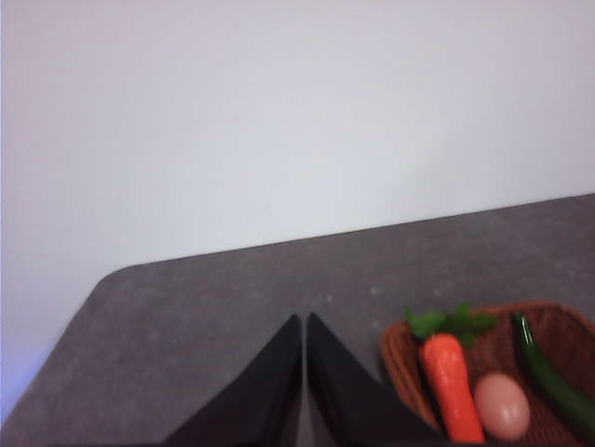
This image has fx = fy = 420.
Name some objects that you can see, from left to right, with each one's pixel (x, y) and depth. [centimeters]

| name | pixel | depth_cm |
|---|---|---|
| orange carrot | [442, 357] | 37.2 |
| pink egg | [503, 409] | 34.0 |
| brown tray | [566, 337] | 40.7 |
| green cucumber | [575, 407] | 34.5 |

